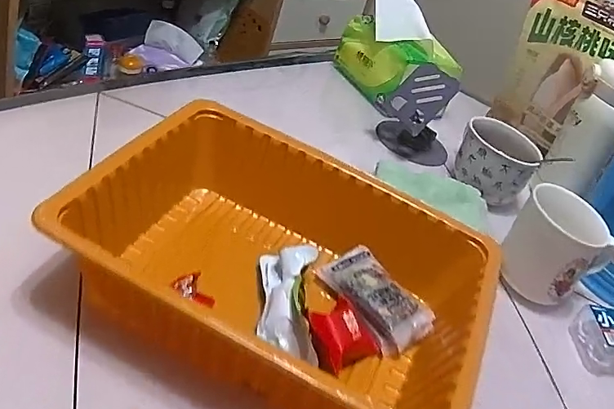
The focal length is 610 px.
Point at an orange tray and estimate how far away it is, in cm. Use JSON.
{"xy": [207, 192], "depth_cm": 51.0}
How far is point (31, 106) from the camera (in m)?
0.546
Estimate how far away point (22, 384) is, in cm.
34.2
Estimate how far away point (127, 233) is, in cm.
43.0
